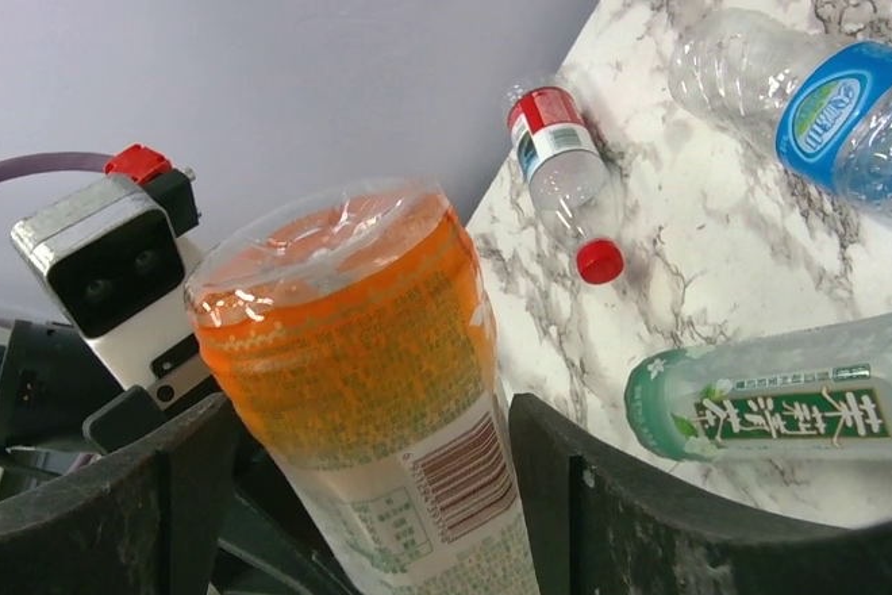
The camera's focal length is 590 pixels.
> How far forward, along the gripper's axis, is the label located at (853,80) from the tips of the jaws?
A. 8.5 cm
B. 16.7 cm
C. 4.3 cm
B
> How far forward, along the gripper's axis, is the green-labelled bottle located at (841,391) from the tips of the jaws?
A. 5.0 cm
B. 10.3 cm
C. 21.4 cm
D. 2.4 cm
A
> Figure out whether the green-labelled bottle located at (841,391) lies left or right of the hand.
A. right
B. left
A
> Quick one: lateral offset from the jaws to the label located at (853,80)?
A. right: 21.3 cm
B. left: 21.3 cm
A
